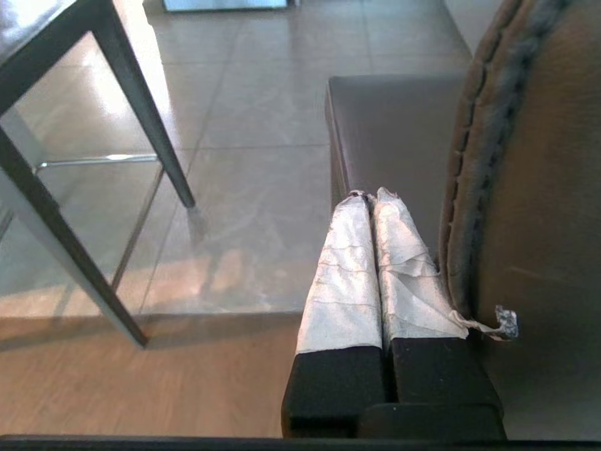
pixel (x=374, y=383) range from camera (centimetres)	7.4
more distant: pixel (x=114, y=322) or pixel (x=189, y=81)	pixel (x=189, y=81)
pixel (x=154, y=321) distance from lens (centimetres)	88.0
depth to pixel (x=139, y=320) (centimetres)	88.5
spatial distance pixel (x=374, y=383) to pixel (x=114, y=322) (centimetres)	81.7
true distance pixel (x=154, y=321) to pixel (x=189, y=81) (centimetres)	90.9
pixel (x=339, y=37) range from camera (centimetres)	160.8
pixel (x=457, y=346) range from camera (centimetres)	8.0
